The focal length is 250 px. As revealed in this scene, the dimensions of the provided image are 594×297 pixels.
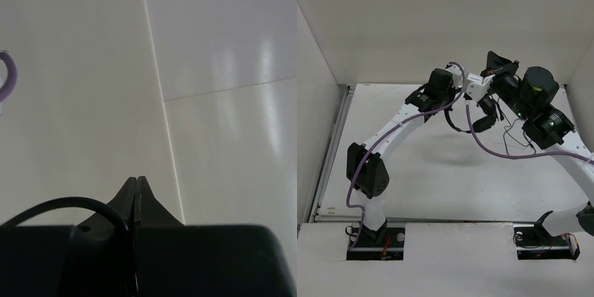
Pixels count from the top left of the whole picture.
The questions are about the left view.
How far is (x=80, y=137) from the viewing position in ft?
1.805

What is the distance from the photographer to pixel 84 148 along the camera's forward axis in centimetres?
55.7

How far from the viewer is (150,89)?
20.49 inches

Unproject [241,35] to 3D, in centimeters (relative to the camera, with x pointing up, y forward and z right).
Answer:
(23.9, 51.3, 19.4)

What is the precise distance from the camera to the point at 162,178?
1.882 feet

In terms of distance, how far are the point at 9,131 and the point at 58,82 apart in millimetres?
166

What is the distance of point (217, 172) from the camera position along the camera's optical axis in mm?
587

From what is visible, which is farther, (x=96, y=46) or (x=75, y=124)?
(x=75, y=124)

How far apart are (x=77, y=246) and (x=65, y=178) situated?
22.74 inches

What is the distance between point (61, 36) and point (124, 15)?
135mm

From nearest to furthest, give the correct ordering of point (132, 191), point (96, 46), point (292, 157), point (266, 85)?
point (132, 191) → point (96, 46) → point (266, 85) → point (292, 157)

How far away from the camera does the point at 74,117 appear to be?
539 mm

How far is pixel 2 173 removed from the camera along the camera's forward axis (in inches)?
22.90

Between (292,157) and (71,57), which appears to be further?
(292,157)

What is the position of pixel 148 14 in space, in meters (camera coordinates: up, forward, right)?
(0.270, 0.492, 0.001)

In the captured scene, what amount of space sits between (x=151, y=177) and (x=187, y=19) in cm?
34.8

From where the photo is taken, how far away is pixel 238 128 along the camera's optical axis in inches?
22.11

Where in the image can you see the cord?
(64,204)
